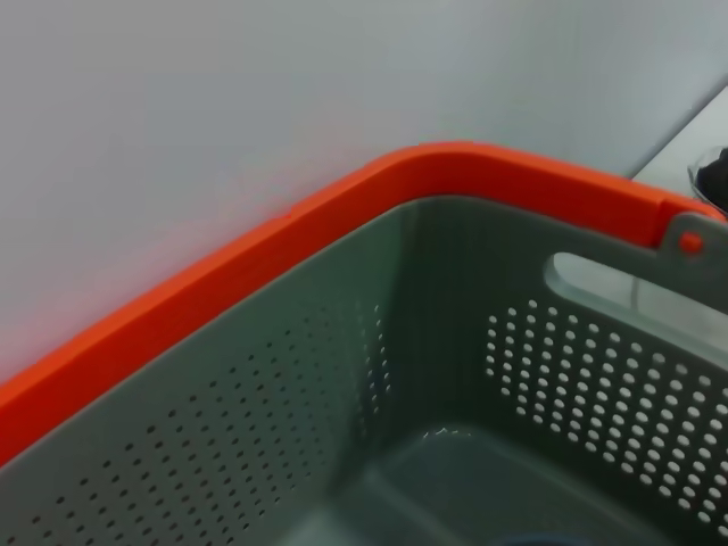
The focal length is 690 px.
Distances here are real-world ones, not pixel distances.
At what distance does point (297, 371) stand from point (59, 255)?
0.129 m

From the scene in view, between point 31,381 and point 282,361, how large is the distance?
0.112 metres

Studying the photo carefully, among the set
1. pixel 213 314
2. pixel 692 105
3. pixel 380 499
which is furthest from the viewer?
pixel 692 105

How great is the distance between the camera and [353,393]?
0.369m

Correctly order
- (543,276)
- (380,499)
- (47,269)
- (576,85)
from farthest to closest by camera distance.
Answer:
(576,85) > (380,499) > (543,276) > (47,269)

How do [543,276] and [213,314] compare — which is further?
[543,276]

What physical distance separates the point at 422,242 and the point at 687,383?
0.133m

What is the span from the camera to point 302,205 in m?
0.295

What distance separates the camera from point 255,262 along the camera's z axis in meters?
0.284

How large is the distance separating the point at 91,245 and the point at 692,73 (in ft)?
1.836

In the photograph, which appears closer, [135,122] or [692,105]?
[135,122]

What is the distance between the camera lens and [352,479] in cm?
40.2

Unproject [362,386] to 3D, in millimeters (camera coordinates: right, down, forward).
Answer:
(3, 58, 372)

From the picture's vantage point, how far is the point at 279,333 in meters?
0.310

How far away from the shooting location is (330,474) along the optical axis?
0.388 m

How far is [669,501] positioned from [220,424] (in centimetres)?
22.3

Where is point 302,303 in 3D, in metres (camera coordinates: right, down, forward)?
(-0.025, 0.011, 0.312)

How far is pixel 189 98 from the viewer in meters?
0.248

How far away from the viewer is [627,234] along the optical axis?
28.5cm

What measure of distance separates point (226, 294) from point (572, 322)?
0.163 metres

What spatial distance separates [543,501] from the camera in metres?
0.384

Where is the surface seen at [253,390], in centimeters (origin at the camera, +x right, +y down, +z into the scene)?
(-4.7, 5.1, 31.4)

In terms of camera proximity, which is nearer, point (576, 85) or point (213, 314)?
point (213, 314)
